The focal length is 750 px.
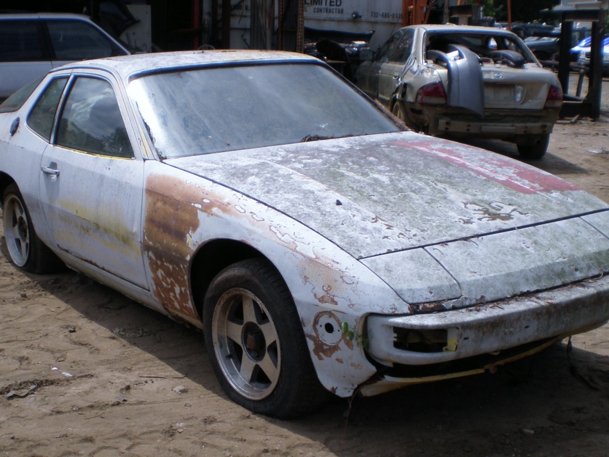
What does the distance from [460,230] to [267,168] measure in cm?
98

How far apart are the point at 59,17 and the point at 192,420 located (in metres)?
8.13

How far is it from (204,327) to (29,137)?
7.05 feet

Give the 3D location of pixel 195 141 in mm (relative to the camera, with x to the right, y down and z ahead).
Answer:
(-547, -436, 3797)

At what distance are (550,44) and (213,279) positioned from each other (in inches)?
1283

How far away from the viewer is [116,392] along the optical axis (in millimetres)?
3521

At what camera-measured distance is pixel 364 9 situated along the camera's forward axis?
718 inches

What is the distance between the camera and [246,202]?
124 inches

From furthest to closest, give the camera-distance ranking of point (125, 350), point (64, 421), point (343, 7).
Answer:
point (343, 7) → point (125, 350) → point (64, 421)

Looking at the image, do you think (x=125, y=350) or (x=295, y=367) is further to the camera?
(x=125, y=350)

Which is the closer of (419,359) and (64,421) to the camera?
(419,359)

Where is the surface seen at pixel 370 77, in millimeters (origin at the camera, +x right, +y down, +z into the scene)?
(920, -2105, 10454)

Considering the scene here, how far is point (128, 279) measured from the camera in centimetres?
390

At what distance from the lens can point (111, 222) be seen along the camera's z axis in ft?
12.7

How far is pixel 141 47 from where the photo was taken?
48.4 ft

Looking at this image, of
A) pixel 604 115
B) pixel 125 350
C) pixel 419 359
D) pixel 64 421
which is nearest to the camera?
pixel 419 359

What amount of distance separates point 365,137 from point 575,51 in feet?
83.9

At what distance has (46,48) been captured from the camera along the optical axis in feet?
32.8

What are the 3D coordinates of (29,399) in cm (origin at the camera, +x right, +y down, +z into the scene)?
(-126, 79, 347)

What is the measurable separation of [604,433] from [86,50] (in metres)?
8.69

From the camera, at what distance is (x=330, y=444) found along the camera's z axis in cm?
302

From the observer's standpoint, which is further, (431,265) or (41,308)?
(41,308)

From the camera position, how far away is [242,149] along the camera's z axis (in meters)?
3.82
